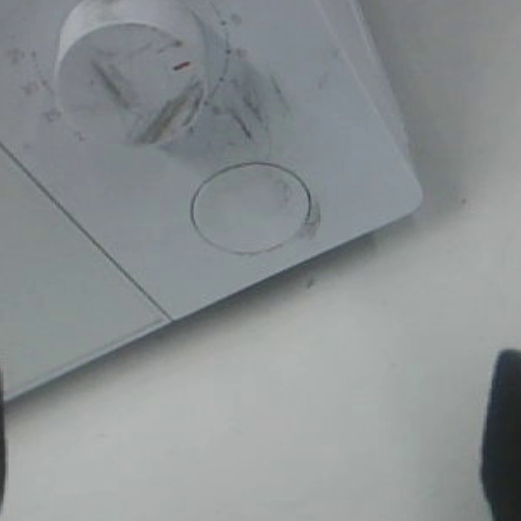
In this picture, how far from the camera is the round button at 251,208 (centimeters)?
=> 25.4 cm
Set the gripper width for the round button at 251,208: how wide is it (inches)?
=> 1.4 in
